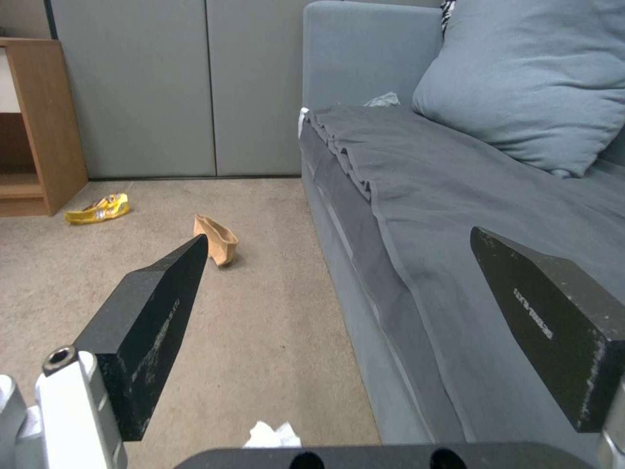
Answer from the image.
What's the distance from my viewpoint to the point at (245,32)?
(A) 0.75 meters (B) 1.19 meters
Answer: (B)
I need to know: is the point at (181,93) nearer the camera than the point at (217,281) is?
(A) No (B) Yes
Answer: (A)
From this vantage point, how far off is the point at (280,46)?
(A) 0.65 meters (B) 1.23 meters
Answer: (B)
